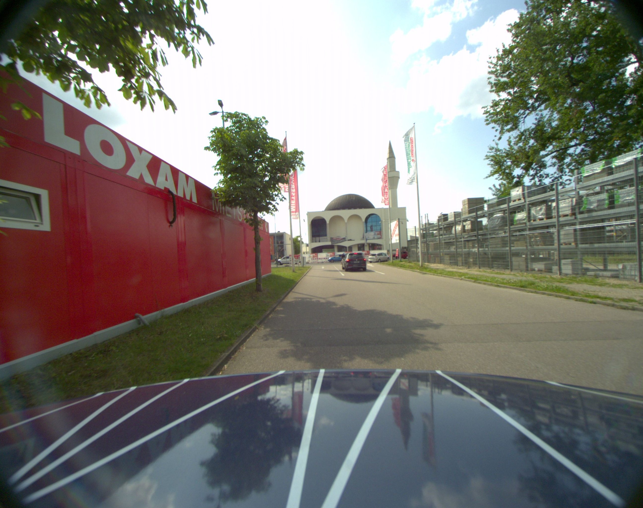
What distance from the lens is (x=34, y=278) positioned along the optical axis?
287cm

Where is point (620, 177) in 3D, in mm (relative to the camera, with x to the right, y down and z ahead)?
(10523, -2777, 7981)

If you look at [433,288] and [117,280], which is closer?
[117,280]

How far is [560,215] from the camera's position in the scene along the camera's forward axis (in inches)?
389

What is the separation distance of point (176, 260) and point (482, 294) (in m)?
9.71

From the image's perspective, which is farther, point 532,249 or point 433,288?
point 532,249

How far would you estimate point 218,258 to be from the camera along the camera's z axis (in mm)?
7880

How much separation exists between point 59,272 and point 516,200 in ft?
57.7

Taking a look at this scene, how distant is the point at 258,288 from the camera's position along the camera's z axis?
8.66 m

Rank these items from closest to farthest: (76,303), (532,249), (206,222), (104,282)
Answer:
(76,303)
(104,282)
(206,222)
(532,249)

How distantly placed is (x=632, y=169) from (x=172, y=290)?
14.8 metres

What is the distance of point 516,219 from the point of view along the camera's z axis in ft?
41.2

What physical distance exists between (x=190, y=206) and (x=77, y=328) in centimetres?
387

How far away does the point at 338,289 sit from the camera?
33.0 feet

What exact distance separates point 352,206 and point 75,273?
5392cm

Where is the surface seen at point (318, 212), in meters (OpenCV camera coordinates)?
(-1.05, -10.39, 53.01)

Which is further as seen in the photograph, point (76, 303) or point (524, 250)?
point (524, 250)

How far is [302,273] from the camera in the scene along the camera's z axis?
60.6 ft

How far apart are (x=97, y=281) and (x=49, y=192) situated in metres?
1.41

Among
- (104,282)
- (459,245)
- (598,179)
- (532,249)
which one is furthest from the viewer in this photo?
(459,245)

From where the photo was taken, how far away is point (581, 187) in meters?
8.94

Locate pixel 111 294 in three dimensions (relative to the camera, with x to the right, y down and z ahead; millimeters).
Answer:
(-3636, 645, 3881)

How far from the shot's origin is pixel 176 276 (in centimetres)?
561
